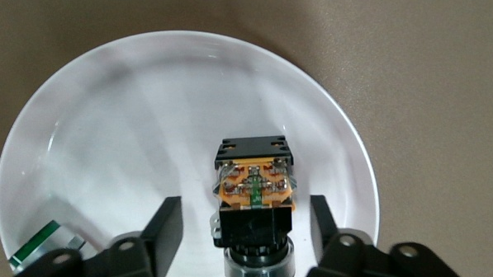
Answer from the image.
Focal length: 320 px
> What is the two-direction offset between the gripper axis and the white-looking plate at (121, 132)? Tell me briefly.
The gripper should go 6.3 cm left and 3.9 cm up.
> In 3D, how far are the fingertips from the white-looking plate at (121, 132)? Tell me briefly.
My estimate: 7.5 cm.
